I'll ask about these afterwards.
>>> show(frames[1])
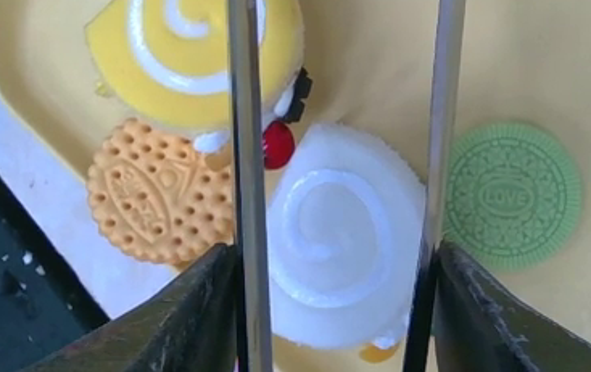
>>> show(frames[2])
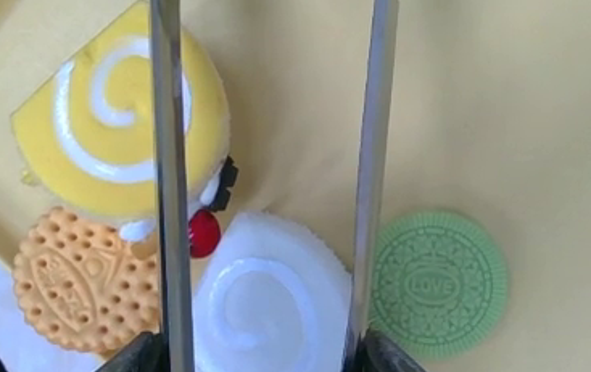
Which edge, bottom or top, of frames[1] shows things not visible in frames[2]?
bottom

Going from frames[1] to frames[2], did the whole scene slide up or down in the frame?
down

